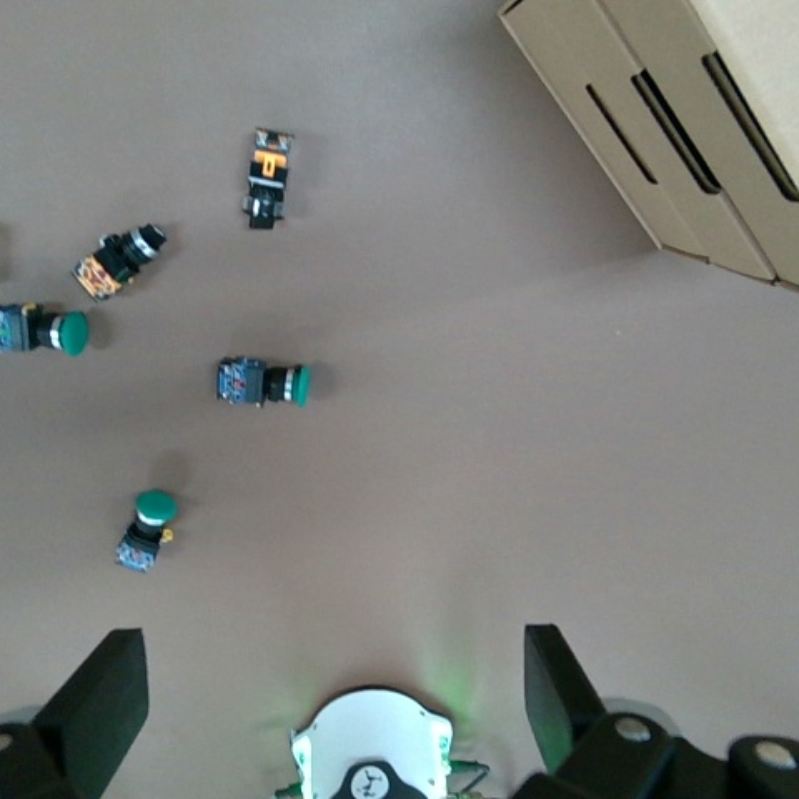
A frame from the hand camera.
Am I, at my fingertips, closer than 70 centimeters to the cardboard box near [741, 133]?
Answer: yep
